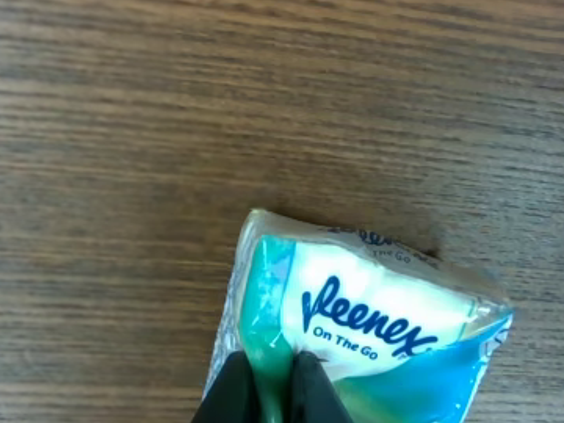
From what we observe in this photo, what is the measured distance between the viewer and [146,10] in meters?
0.10

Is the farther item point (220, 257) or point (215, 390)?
point (220, 257)

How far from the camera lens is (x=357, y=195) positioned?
114 millimetres

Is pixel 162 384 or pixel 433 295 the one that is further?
pixel 162 384

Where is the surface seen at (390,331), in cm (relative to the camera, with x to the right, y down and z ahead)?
(2.0, 2.2, 9.4)

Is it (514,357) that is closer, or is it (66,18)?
(66,18)

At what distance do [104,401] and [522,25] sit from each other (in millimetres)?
125

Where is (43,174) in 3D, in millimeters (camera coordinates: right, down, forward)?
(-49, -8, 102)

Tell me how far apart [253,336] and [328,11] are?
0.219ft

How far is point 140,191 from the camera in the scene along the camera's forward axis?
0.11 meters

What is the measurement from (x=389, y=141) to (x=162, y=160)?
0.05 metres

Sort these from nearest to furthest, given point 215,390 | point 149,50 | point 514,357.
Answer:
point 215,390
point 149,50
point 514,357

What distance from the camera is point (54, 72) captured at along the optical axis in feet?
0.32

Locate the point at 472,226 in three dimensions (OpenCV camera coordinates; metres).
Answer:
(0.044, 0.003, 0.119)

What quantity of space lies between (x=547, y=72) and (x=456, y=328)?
0.206 feet

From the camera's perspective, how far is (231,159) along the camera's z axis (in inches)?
4.24

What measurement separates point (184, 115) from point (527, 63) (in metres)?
0.08

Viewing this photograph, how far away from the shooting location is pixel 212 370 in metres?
0.11

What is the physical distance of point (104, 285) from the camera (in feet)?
0.36

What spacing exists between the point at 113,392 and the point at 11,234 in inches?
1.62

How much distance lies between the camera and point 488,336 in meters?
0.10

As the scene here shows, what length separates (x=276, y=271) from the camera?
9.0 cm

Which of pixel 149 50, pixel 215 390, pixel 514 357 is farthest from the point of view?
pixel 514 357
